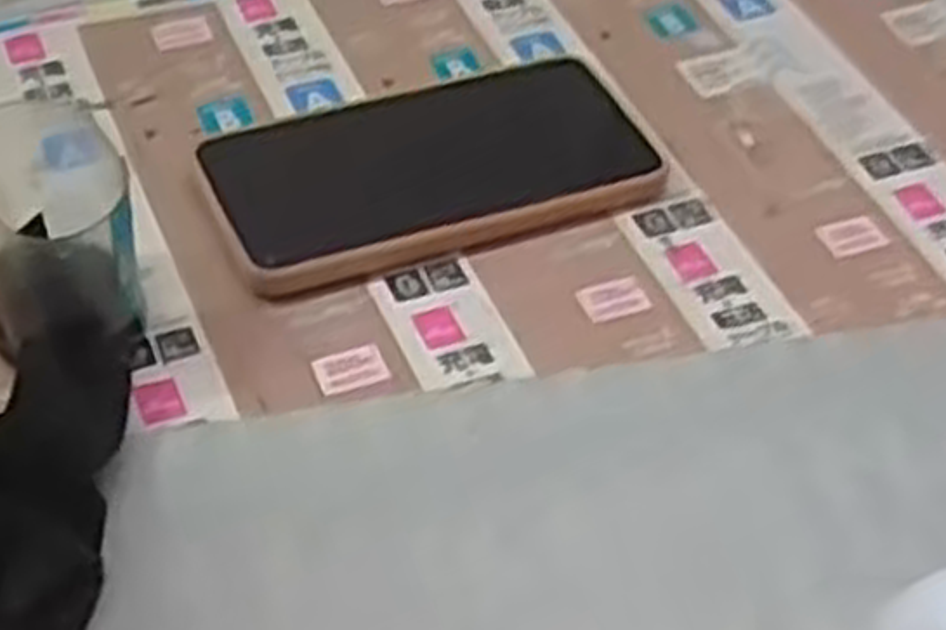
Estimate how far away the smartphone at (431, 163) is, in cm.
50.4
